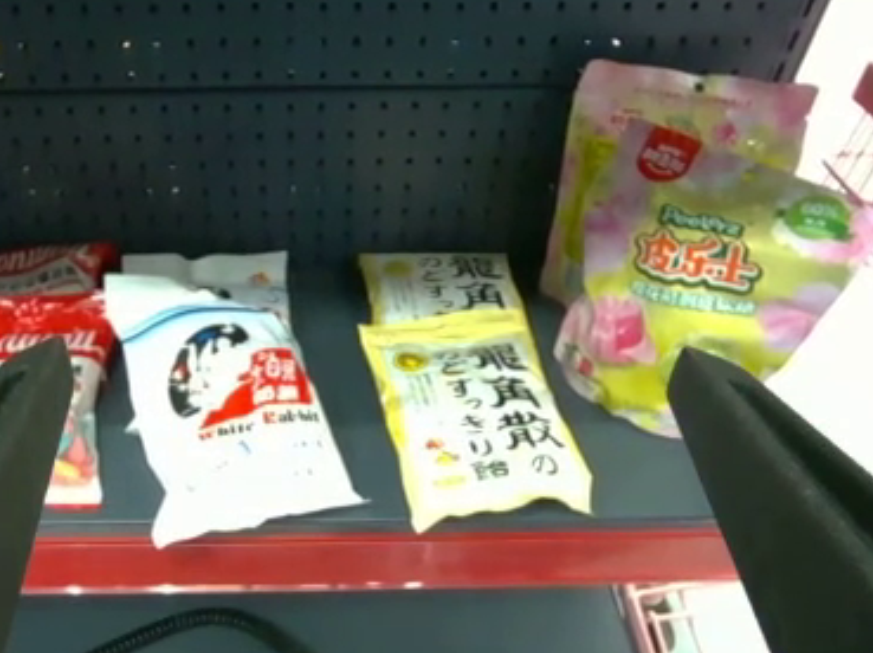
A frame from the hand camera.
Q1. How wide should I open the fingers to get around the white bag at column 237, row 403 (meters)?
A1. 0.114 m

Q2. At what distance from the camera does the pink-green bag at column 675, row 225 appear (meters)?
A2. 0.481 m

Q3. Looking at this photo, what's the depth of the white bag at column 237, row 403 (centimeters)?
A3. 49.1 cm

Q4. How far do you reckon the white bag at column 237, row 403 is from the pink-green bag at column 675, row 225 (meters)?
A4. 0.291 m

